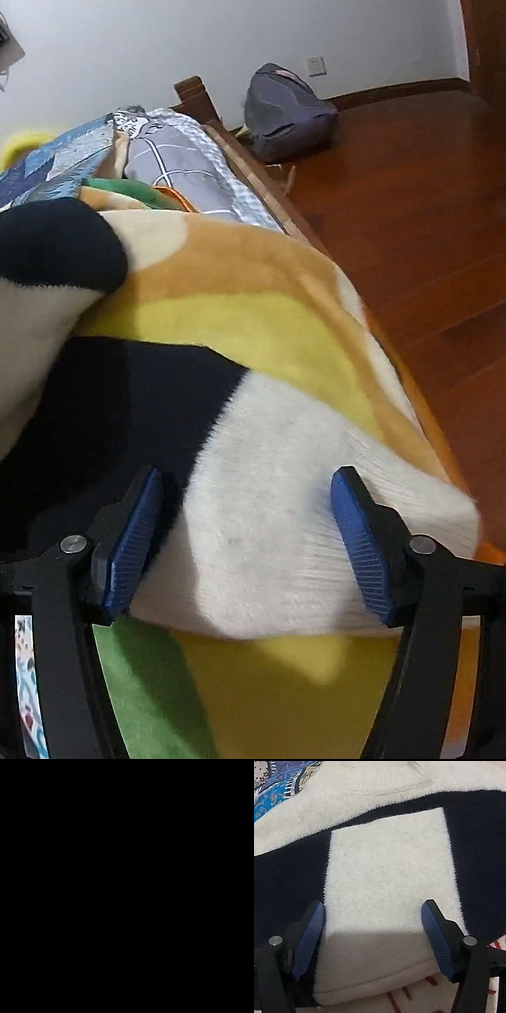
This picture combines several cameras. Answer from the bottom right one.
The camera is separated from the point at (303, 802) by 16.2 cm.
The camera is separated from the point at (480, 811) by 14.5 cm.
The camera is separated from the point at (441, 848) by 13.8 cm.
The camera is separated from the point at (254, 921) by 13.3 cm.
The camera is separated from the point at (427, 888) by 12.7 cm.
The camera is separated from the point at (488, 831) by 14.2 cm.
